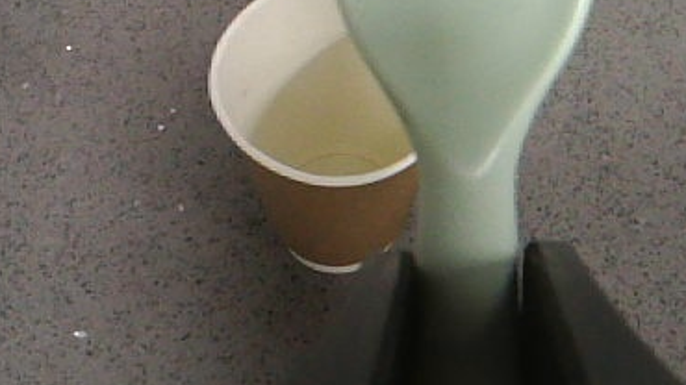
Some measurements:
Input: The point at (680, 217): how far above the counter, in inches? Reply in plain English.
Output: Measured up from the counter, the point at (680, 217) is at 0.0 inches.
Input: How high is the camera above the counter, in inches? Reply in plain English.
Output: The lens's height over the counter is 15.9 inches.
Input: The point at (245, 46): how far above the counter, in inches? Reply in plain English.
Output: The point at (245, 46) is 4.5 inches above the counter.
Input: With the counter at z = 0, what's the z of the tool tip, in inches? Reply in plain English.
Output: The fingertips are 11.3 inches off the counter.
